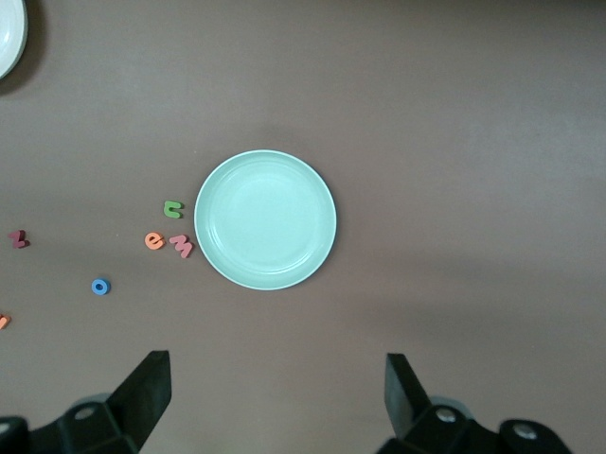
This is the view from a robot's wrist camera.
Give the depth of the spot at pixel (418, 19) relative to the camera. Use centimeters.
47.8
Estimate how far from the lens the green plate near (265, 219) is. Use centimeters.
53.0
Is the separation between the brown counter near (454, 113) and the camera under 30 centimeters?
No.
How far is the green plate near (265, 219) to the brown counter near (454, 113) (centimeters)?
30.0
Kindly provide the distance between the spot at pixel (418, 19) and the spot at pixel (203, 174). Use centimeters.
35.9
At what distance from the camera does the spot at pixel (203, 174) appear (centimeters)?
52.9
